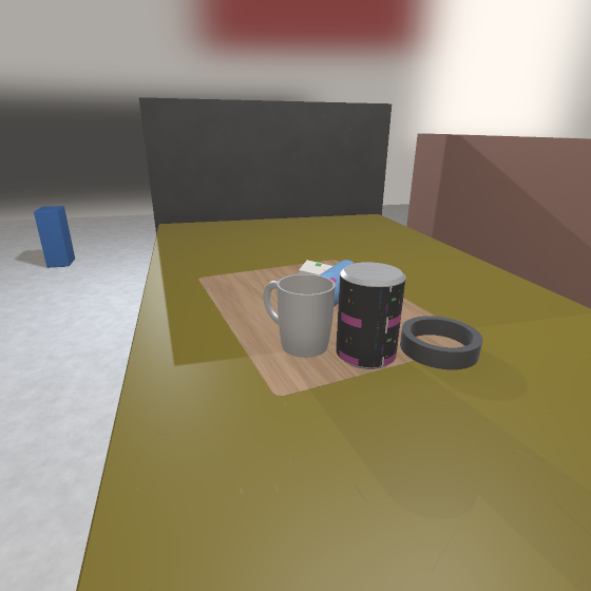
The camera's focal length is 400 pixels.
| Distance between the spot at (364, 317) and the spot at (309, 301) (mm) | 64 mm |
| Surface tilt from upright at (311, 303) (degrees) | 0 degrees |
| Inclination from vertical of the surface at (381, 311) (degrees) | 0 degrees |
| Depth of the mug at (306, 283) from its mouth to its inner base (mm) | 77 mm |
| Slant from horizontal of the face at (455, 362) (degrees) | 90 degrees |
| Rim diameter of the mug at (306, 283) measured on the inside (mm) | 66 mm |
